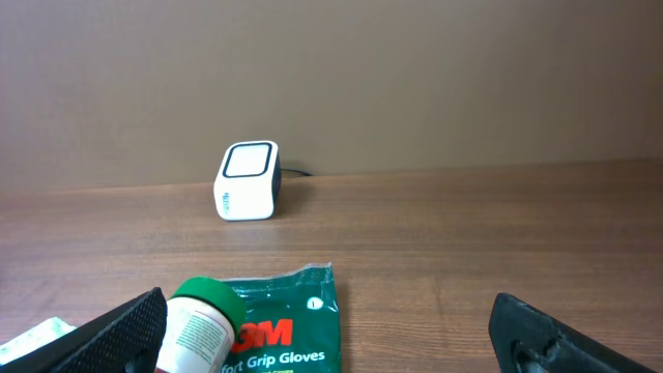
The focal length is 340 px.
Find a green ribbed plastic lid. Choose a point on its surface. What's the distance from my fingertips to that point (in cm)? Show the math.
Where the fingertips would meet: pixel (327, 308), depth ≈ 9.5 cm
Green ribbed plastic lid: pixel (205, 289), depth ≈ 28.2 cm
Ahead = object depth − fingertip depth = 28.2 − 9.5 = 18.7 cm
Right of the fingertips ≈ -10.3 cm
Down from the fingertips ≈ 5.3 cm
Total distance = √(ahead² + right² + down²) = √(18.7² + (-10.3)² + 5.3²) = 22.0 cm
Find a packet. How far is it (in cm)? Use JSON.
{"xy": [288, 340], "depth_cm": 29.1}
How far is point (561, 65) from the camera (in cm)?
52.4
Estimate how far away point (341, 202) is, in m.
0.539
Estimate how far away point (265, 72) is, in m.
0.565
